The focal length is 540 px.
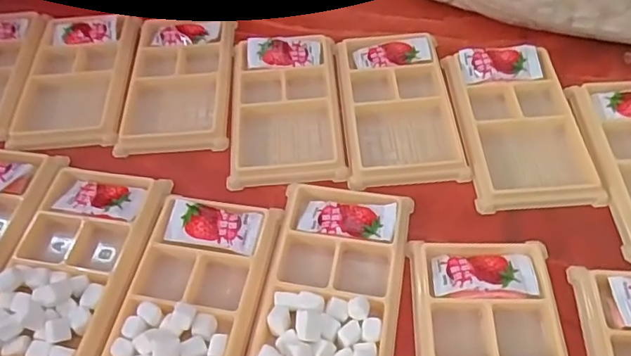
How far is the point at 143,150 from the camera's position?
37.9cm

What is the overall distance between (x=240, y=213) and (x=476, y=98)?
0.187 meters

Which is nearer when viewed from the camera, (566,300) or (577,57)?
(566,300)

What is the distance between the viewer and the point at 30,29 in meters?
0.444

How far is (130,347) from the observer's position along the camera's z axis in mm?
291

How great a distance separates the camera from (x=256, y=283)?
0.315 metres

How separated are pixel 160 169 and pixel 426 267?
188mm

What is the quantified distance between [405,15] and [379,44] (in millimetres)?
50

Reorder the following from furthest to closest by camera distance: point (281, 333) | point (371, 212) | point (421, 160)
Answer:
1. point (421, 160)
2. point (371, 212)
3. point (281, 333)

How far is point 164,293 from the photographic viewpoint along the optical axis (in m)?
0.324

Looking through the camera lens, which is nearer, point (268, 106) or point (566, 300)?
point (566, 300)

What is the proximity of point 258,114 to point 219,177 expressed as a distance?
5.4cm

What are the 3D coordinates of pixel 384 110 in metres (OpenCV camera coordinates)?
(0.049, -0.048, 0.386)

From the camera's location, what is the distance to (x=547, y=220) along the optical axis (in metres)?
0.337

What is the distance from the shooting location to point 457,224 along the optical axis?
0.341m

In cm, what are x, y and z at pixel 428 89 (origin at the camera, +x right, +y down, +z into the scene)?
(8.4, -6.6, 40.5)

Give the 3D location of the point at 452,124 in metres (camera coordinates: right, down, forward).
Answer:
(0.096, -0.037, 0.383)

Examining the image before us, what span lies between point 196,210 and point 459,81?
20.6cm

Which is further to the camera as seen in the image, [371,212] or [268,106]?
[268,106]

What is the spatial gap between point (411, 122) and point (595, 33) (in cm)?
15.6

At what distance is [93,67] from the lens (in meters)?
0.439

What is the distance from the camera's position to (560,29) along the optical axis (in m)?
0.411

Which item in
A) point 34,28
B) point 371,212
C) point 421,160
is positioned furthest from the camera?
point 34,28
